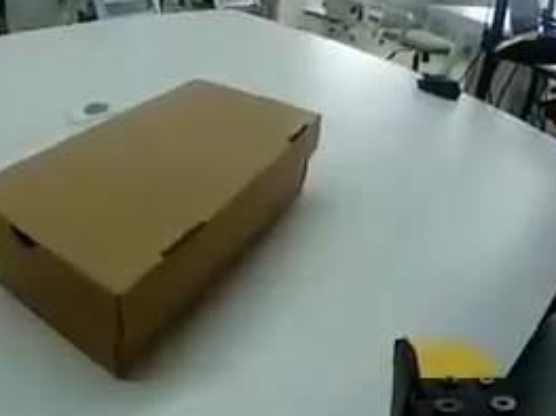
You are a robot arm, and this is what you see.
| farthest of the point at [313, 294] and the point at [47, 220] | point at [313, 294] |
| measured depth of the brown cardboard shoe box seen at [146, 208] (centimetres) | 28.3 |
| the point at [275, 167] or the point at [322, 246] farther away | point at [322, 246] |
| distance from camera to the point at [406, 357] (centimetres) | 11.1 |
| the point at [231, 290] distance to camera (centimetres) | 36.2 |
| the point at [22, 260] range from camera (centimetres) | 26.0 |
